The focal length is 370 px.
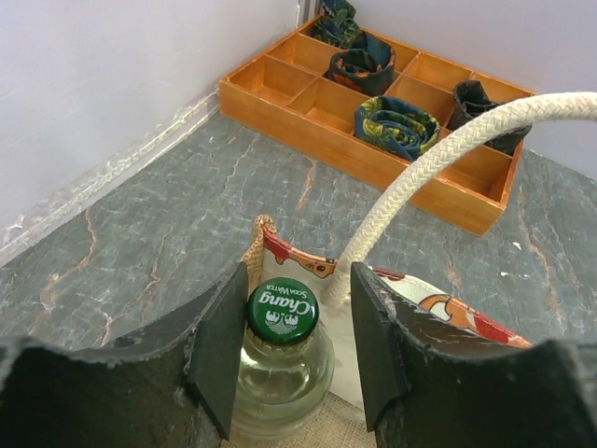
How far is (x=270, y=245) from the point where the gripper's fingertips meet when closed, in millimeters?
24

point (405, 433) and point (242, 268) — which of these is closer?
point (405, 433)

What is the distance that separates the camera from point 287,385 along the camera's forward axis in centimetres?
15.4

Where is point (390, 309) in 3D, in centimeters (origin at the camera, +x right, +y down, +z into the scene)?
(2.2, 2.2, 9.5)

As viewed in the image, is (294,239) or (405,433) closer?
(405,433)

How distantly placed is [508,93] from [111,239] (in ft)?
1.775

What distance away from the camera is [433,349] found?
2.53 inches

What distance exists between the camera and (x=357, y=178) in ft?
1.386

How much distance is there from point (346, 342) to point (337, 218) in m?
0.184

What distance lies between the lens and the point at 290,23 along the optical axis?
555 mm

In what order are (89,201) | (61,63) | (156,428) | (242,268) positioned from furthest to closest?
(89,201)
(61,63)
(242,268)
(156,428)

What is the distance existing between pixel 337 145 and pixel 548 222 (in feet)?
0.855

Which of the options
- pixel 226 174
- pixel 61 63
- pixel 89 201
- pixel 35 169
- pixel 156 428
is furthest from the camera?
pixel 226 174

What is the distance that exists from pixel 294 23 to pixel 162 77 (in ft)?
0.913

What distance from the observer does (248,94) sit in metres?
0.419

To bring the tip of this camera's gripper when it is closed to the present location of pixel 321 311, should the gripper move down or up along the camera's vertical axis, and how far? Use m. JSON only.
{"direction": "down", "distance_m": 0.026}

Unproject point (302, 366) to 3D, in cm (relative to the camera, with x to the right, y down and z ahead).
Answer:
(-0.1, 6.0, 15.3)

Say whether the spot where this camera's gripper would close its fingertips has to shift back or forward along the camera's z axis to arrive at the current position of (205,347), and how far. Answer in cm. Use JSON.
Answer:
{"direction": "back", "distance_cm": 6.5}

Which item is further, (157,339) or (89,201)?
(89,201)

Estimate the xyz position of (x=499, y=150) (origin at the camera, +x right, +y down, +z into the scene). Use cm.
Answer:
(22.3, -8.3, 41.2)

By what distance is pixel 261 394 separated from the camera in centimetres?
15.3

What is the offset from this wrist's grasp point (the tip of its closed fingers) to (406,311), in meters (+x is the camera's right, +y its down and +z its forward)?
(0.029, 0.003, -0.056)

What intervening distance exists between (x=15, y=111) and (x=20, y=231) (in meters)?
0.103

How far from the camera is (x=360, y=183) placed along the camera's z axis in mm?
419

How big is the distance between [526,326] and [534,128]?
1.130ft

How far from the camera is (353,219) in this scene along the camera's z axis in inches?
15.12

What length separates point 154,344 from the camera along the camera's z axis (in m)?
0.072
